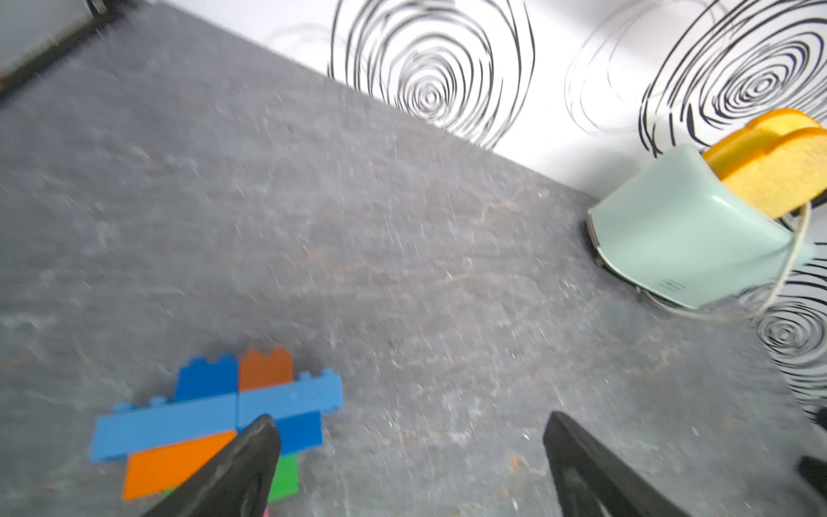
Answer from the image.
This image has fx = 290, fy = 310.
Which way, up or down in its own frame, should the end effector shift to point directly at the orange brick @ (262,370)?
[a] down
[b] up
a
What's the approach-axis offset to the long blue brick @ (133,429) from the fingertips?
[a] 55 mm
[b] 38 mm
b
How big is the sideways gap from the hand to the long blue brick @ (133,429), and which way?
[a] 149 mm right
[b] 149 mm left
b
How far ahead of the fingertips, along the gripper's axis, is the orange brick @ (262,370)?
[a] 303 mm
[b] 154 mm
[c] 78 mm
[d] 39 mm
c
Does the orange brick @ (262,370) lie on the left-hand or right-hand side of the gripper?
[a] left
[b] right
a
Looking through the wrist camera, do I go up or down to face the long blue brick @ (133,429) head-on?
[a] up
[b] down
b
